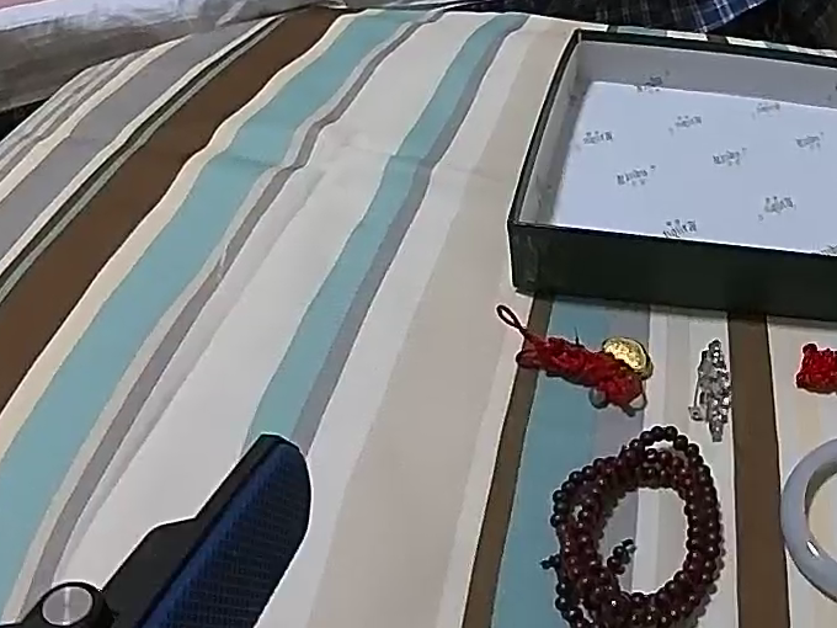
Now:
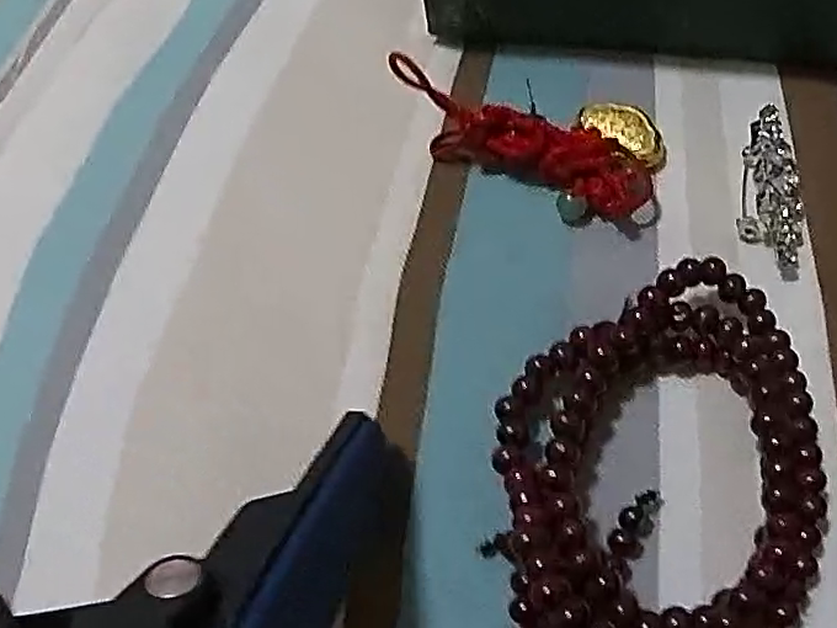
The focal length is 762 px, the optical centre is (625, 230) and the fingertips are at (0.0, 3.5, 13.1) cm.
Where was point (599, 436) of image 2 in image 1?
[605, 514]
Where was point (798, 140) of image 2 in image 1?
[732, 362]
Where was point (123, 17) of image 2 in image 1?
[295, 249]
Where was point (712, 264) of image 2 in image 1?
[670, 430]
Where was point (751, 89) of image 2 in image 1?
[708, 328]
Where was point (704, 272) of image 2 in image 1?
[666, 434]
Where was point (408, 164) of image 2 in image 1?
[502, 368]
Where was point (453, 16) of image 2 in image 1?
[530, 278]
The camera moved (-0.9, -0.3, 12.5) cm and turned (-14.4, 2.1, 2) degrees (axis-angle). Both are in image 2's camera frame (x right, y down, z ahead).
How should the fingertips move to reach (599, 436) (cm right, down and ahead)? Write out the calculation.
In image 1: (605, 514)
Lens distortion: too large to triangulate
Estimated depth: about 12.7 cm
Right of the camera = (x - centre x) * depth / focal length = (599 - 625) * 12.7 / 762 = -0.4 cm
Down from the camera = (y - centre y) * depth / focal length = (436 - 230) * 12.7 / 762 = 3.4 cm
From the fingertips = (right, down, depth) - fingertips = (-0.4, 3.4, 12.7) - (0.0, 3.5, 13.1) = (-0.4, -0.1, -0.4) cm
Is that point where the fingertips would close? yes
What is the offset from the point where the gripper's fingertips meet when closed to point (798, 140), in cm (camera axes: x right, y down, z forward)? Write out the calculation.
In image 1: (732, 362)
Lens distortion: small
Without the rotation = (732, 362) rotated by (14.4, -2.1, -2) degrees = (704, 166)
Shift in x = 704 - 798 = -94 px
Pixels from centre = 704 - 625 = 79 px
Depth = (focal length * move right - pixels from centre * move ahead) / shift = (762 * (-0.9) - 79 * 12.5) / (-94) = (-685.8 - 987.5) / (-94) = -1673.3 / (-94) = 17.8 cm
Right of the camera = (x - centre x) * depth / focal length = (798 - 625) * 17.8 / 762 = 4.0 cm
Down from the camera = (y - centre y) * depth / focal length = (140 - 230) * 17.8 / 762 = -2.1 cm
From the fingertips = (right, down, depth) - fingertips = (4.0, -2.1, 17.8) - (0.0, 3.5, 13.1) = (4.0, -5.6, 4.7) cm
Is that point where the fingertips would close? no
